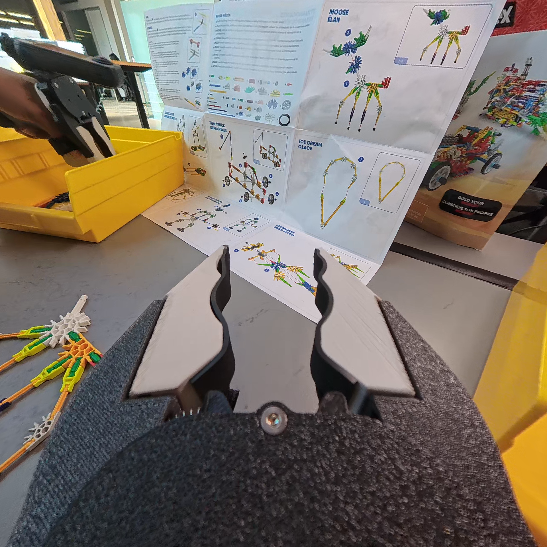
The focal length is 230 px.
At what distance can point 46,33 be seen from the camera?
137.20 inches

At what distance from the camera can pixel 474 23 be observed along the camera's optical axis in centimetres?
23.1

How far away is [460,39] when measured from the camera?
0.781 feet

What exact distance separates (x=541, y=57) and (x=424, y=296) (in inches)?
10.77

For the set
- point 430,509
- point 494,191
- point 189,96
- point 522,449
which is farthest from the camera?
point 189,96

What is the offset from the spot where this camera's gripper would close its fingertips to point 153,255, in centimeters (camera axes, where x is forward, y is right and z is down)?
(16.8, -16.8, -1.1)

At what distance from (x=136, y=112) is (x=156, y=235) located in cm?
601.9

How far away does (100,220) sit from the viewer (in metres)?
0.33

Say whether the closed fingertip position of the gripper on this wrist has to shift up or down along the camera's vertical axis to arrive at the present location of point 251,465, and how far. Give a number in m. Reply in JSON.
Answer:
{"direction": "down", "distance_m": 0.052}

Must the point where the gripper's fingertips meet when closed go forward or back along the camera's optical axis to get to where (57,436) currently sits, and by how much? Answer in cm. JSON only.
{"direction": "back", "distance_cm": 10.0}

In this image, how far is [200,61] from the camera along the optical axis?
0.38m

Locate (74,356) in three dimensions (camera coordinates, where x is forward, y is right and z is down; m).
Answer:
(0.197, -0.170, 0.071)

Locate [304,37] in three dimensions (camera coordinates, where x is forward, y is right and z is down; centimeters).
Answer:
(29.9, 4.0, -30.8)

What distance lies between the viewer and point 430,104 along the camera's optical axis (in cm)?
26.1

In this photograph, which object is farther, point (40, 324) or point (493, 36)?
point (493, 36)

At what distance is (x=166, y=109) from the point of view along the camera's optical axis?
503mm

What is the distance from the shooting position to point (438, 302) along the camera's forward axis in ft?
0.89

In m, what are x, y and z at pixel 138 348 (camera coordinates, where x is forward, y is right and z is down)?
(0.072, -0.043, 0.024)

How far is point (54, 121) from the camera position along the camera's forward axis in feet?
1.11

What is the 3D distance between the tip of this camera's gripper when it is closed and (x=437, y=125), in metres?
0.27

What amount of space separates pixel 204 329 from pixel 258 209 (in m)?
0.38

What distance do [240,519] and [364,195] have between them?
34.1cm

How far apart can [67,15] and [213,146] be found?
27.129ft

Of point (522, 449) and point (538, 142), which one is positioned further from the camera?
point (538, 142)

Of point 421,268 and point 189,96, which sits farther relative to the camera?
point 189,96

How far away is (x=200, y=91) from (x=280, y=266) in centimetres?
34.8

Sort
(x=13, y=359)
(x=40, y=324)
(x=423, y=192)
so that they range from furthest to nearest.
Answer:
(x=423, y=192)
(x=40, y=324)
(x=13, y=359)
